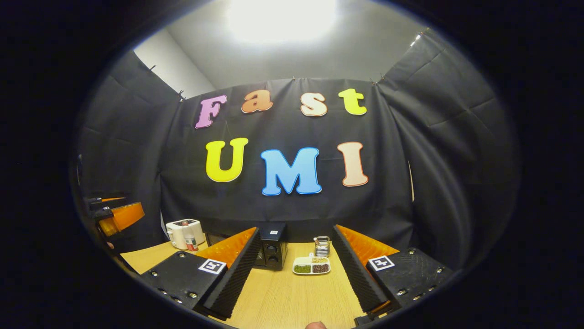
Of the surface at (284, 105) and the surface at (344, 220), which sits deeper in the scene? The surface at (284, 105).
How far is the surface at (233, 199) from where the picture was taken? No need to be exact. Roughly 33 in.
How far back from the lens is the surface at (282, 86)? No need to be exact. Roughly 40 in.
